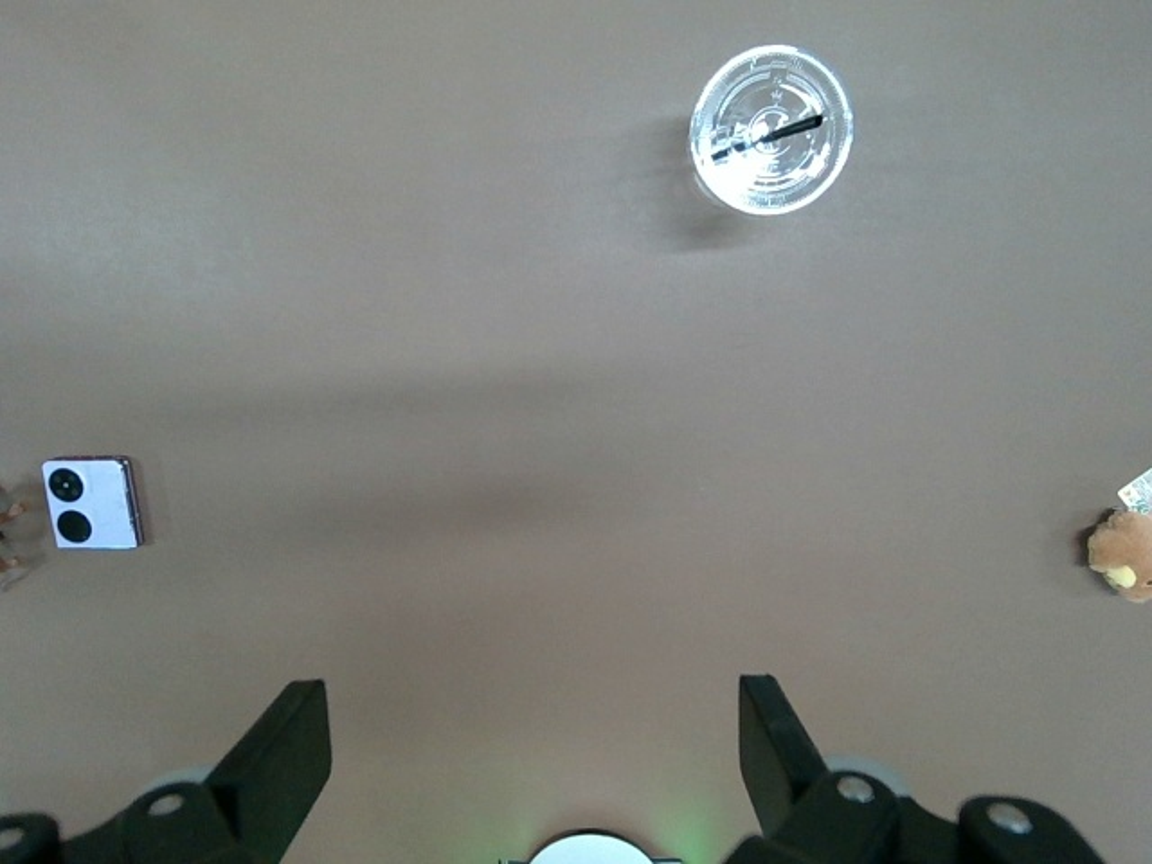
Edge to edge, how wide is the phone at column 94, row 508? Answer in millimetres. 80 mm
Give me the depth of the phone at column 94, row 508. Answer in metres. 0.626 m
